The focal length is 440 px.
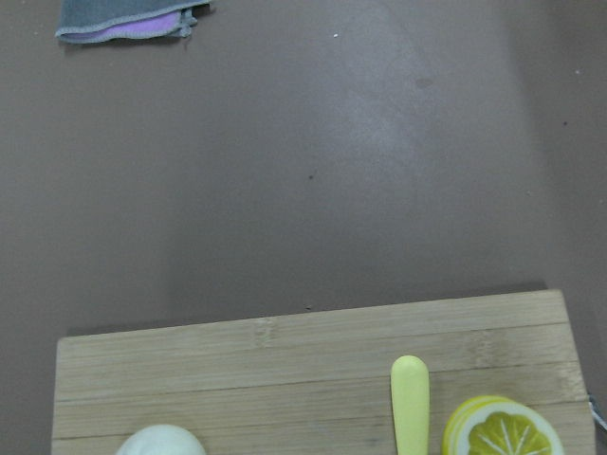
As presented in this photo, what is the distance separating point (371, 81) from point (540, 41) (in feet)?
0.43

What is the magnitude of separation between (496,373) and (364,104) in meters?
0.21

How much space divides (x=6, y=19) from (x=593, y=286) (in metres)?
0.53

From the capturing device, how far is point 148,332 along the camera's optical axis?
0.29m

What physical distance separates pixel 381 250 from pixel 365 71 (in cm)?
14.4

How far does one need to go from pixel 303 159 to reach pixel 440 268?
0.13m

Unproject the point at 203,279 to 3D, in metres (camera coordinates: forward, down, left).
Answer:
(0.315, 0.038, 0.073)

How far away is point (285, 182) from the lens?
32.7 cm

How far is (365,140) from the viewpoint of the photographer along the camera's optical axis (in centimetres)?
32.8

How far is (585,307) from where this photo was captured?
279 mm

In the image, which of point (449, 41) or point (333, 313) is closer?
point (333, 313)

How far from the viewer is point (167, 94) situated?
360mm

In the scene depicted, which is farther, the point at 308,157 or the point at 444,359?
the point at 308,157

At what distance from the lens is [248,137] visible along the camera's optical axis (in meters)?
0.34

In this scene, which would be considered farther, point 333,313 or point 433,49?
point 433,49

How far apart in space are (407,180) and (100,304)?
24.0 cm

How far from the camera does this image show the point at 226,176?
334 millimetres

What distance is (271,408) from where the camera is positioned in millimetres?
270

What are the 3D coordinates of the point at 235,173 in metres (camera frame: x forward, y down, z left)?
(0.334, -0.040, 0.053)

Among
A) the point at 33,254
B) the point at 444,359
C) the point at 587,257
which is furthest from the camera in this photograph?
the point at 33,254

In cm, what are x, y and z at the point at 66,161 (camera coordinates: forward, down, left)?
(35.5, -5.2, 19.2)

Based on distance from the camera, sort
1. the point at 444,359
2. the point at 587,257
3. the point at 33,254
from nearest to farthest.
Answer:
the point at 444,359, the point at 587,257, the point at 33,254

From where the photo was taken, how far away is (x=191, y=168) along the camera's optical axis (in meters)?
0.34
